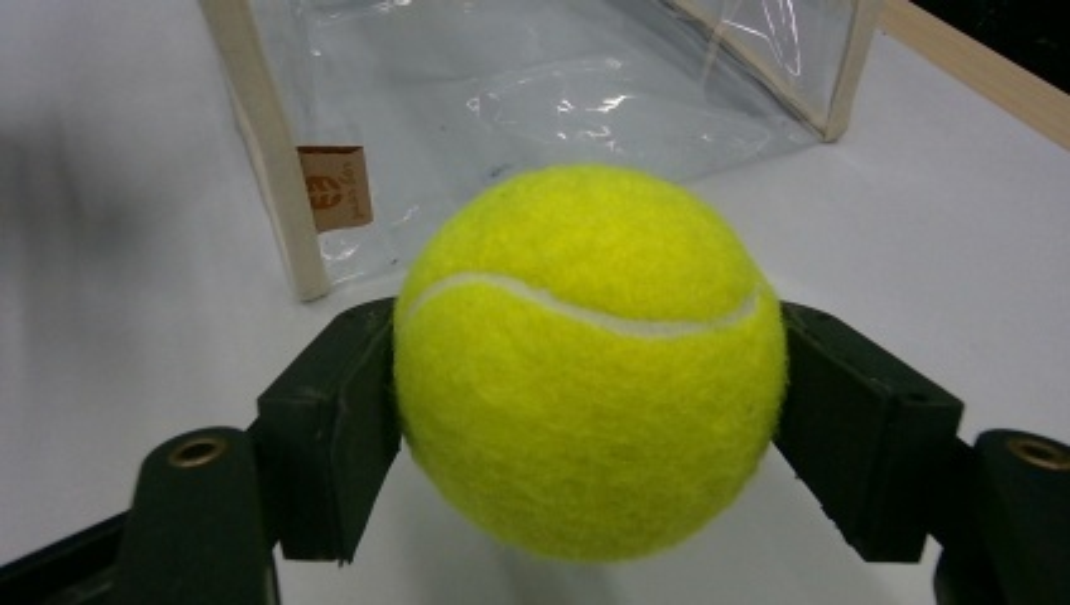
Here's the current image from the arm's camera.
[request] 5 inches: is the tennis ball @ <591, 364> wider than that?
[reply] nope
[request] Estimate depth: the small brown tag @ <331, 165>. I need it in inches. A rough figure will do.
[reply] 6
